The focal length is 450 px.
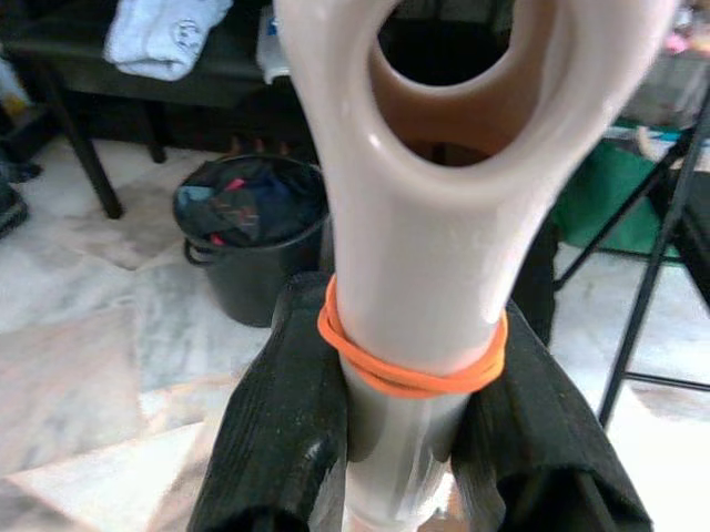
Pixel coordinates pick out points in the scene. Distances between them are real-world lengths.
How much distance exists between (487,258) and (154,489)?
87.0 cm

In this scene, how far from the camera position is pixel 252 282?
840mm

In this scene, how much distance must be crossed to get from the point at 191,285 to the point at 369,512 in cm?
102.5

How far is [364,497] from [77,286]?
1.136m

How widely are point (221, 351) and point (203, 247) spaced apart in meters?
0.251

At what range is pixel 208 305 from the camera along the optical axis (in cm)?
100.4

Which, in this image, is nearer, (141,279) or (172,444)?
(172,444)

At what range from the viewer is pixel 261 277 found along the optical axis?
83.4 centimetres

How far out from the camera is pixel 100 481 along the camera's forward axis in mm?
769

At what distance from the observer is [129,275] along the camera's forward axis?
105.7cm

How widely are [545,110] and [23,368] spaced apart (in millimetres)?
1095

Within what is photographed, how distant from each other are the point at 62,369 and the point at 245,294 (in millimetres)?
398

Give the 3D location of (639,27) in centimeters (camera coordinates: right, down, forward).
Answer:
(5.4, -4.5, 8.7)

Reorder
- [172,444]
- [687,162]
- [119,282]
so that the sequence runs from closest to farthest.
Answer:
[687,162]
[172,444]
[119,282]

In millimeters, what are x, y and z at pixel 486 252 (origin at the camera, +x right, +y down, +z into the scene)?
(20, -2, 72)

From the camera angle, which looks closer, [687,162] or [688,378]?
[687,162]

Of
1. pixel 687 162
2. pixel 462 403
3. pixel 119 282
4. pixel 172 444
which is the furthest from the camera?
pixel 119 282

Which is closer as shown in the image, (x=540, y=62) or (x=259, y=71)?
(x=540, y=62)

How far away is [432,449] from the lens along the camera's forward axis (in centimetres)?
7.0

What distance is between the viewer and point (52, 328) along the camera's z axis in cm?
95.0

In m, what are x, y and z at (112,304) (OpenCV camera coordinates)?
(-0.540, 0.091, 0.998)

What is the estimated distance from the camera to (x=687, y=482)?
799 mm

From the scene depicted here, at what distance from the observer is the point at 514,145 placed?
6.8 centimetres
